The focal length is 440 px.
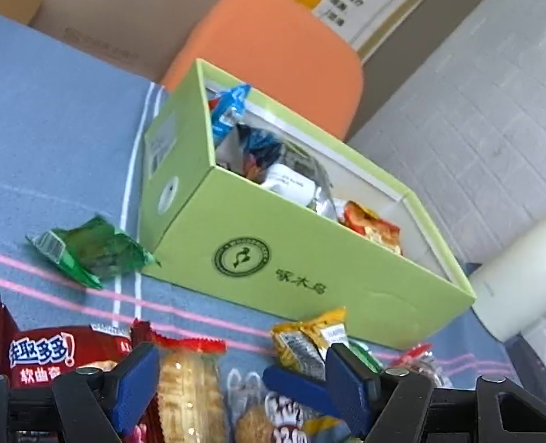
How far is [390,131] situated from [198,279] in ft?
3.334

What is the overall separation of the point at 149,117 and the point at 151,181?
132 mm

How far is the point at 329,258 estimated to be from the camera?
28.7cm

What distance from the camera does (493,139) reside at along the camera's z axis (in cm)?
88.6

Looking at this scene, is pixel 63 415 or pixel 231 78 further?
pixel 231 78

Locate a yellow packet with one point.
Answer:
(306, 339)

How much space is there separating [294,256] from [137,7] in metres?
0.653

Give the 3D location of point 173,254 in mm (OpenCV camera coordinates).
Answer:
(-59, 19, 257)

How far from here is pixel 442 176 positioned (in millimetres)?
979

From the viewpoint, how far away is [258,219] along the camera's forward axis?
252mm

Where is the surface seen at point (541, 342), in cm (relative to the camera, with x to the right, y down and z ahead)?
(47.8, 20.4, 65.2)

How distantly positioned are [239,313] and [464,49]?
3.490 feet

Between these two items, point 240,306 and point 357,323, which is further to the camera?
point 357,323

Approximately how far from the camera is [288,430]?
212 millimetres

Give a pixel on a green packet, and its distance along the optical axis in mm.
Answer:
(89, 251), 211 mm

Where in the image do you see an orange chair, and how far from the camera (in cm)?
(285,51), 74.1 cm

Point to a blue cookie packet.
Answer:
[230,107]

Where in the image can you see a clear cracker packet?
(188, 409)

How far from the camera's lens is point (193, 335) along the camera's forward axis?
25.6 cm

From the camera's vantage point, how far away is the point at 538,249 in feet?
1.958

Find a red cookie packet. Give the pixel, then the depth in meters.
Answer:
(44, 357), 0.156 meters

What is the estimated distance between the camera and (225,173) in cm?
22.8
